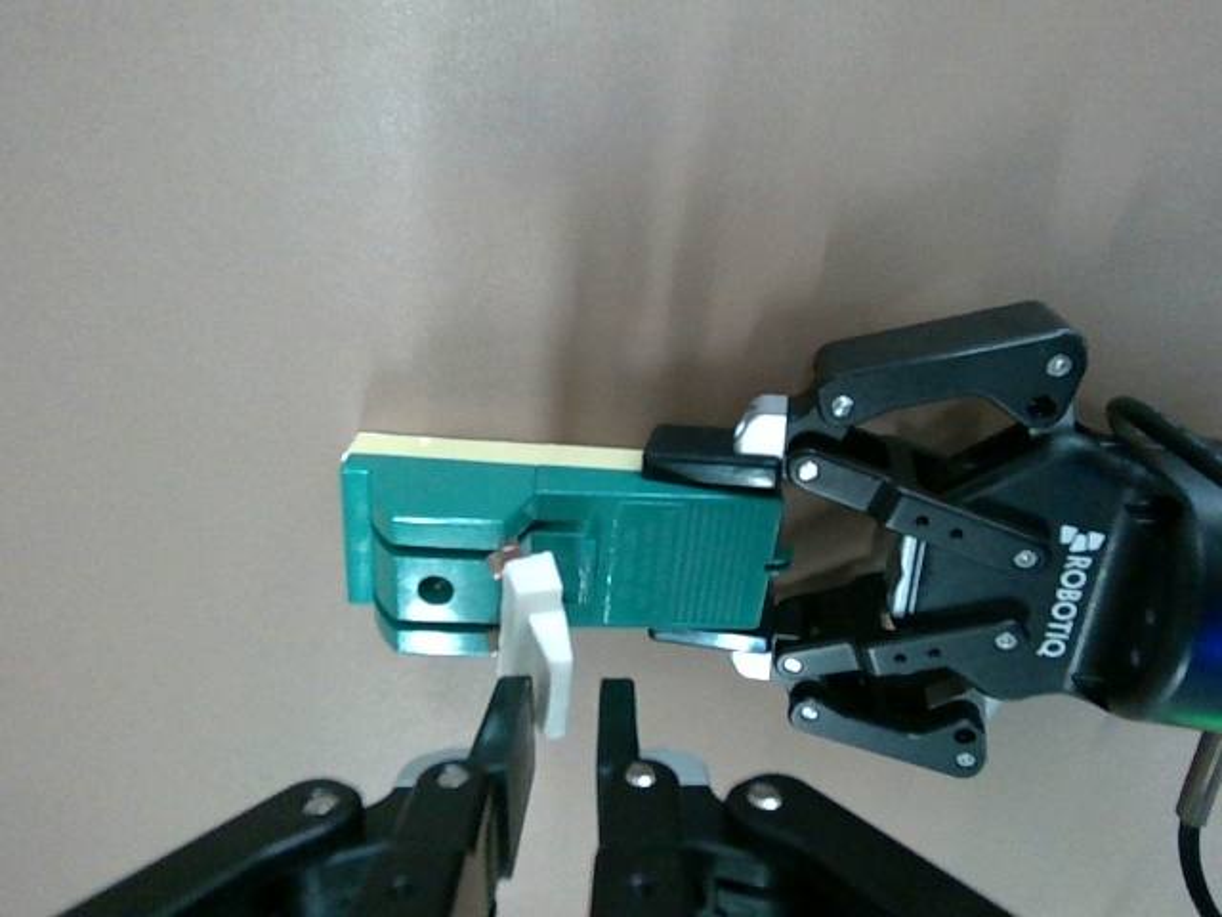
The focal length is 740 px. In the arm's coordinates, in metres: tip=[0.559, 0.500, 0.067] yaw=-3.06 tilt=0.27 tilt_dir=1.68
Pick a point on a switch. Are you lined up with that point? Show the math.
Switch: at (535, 631)
Spot straight below the gripper: (573, 615)
Gap right in the picture ≈ -0.006 m
Gap up in the picture ≈ 0.027 m (measured parallel to the ground, though from here the point appears below the landing spot)
Picture right, in the arm's axes = (cos(yaw), sin(yaw)) = (cos(-3.06), sin(-3.06)) = (-0.997, -0.082)
Picture up, in the arm's axes = (-sin(yaw), cos(yaw)) = (0.082, -0.997)
Move = gap right · picture right + gap up · picture up = -0.006 · (-0.997, -0.082) + 0.027 · (0.082, -0.997) = (0.008, -0.026) m
Target = tip + move = (0.559, 0.500) + (0.008, -0.026) = (0.567, 0.474) m
Length of the move = √(0.008² + (-0.026)²) = 0.027 m
Lined up (within 0.02 m)? 0.027 ≥ 0.02, so no
